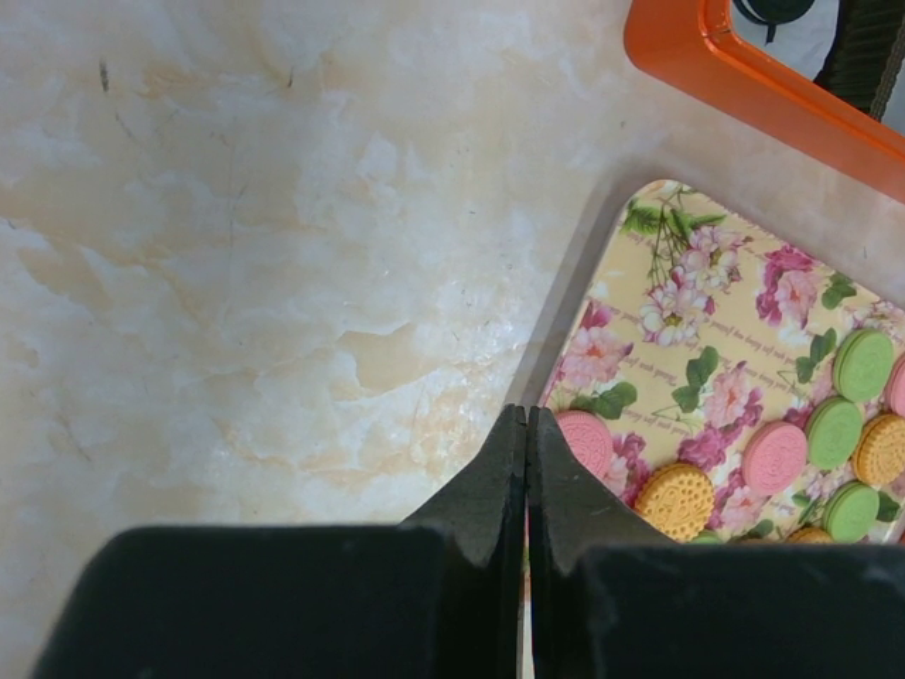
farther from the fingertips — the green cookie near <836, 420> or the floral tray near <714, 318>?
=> the green cookie
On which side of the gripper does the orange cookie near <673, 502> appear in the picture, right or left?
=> right
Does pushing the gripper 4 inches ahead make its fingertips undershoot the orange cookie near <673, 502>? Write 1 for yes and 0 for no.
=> 0
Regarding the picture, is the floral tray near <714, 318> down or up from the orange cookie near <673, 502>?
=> up
